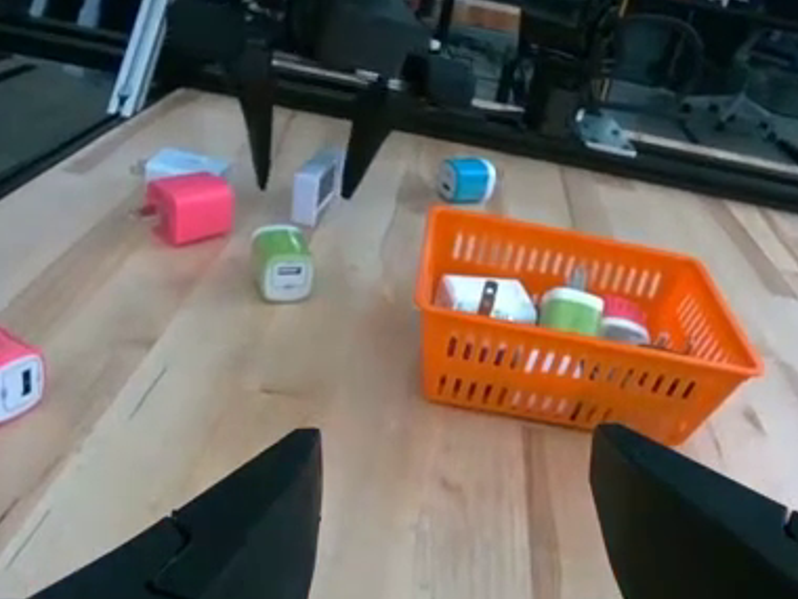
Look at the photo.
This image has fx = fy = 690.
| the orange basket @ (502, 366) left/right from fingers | Right: 3.1 cm. |
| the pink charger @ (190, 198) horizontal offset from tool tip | Left: 13.7 cm. |
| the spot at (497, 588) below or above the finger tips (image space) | Below. |
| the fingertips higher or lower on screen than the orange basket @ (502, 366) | Lower. |
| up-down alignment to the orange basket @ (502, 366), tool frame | Down: 6.0 cm. |
